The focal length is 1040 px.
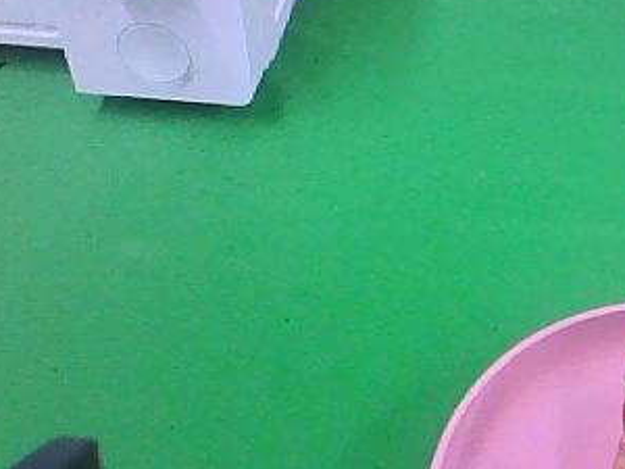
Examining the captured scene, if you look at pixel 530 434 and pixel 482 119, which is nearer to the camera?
pixel 530 434

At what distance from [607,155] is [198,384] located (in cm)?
23.8

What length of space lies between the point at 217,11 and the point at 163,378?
173 millimetres

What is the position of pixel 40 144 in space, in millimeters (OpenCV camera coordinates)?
(-138, -46, 555)

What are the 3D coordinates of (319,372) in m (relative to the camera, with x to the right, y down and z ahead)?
(0.003, 0.059, 0.448)

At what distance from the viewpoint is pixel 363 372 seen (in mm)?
446

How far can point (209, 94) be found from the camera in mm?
536

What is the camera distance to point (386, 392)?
438mm

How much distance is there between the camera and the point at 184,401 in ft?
1.454

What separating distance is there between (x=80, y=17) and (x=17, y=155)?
82 mm

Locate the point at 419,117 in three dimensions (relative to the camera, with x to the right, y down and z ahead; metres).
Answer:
(0.057, -0.062, 0.553)

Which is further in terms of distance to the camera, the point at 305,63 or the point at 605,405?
the point at 305,63

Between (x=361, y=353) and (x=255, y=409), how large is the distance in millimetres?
52

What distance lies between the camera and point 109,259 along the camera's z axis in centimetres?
49.9

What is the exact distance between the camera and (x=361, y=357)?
0.451m

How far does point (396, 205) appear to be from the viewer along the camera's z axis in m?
0.511

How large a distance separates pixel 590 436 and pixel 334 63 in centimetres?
26.7

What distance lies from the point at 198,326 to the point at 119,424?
2.20 inches

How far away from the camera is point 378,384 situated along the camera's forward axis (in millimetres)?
442

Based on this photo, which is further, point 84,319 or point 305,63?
point 305,63

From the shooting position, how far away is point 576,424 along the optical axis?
42.1 cm
